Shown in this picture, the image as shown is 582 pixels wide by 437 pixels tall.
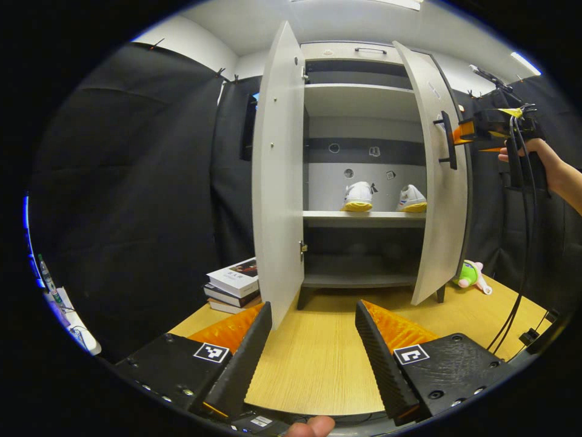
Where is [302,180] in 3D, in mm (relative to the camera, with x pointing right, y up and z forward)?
(28, 114, 503)

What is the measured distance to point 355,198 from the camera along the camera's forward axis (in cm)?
42.2

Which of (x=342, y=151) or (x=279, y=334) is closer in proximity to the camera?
(x=279, y=334)

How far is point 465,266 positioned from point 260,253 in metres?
0.733

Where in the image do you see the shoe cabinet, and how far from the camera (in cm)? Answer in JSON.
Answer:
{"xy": [360, 98], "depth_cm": 47.9}

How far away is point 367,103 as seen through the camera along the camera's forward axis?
508mm

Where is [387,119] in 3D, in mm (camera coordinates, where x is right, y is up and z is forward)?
(363, 453, 606)

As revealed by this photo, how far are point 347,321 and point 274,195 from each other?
44.5 centimetres

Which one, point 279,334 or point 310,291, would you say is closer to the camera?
point 279,334

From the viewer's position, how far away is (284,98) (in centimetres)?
31.5

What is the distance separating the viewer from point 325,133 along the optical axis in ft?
2.251

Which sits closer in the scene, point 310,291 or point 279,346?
point 279,346

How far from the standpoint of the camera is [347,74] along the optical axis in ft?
1.674

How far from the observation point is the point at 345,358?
0.318 m

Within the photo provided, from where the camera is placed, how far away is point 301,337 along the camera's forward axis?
42.0 cm

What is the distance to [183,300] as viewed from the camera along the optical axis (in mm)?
779

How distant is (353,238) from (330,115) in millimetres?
583

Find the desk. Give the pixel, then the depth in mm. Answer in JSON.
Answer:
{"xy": [323, 357], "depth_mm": 331}

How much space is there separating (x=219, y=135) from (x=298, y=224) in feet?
2.763
